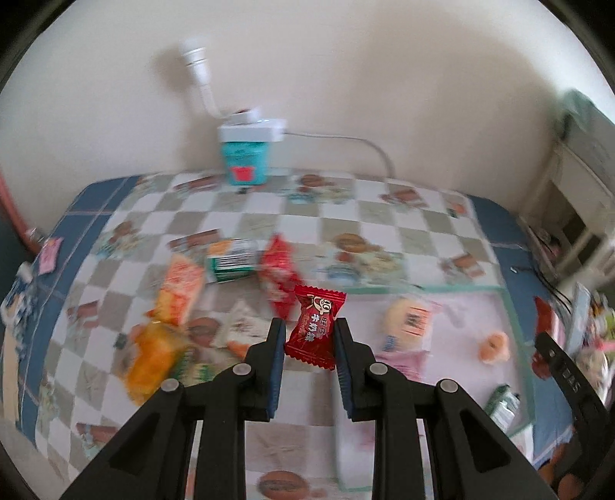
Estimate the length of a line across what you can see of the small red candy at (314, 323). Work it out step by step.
Actual span: about 4.0 cm
Opposite edges: (308, 363), (321, 289)
Span in the image = sqrt((321 - 308)^2 + (363 - 289)^2) = 75 px
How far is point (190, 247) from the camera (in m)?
0.342
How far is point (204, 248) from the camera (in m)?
0.342
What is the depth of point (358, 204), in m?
0.421
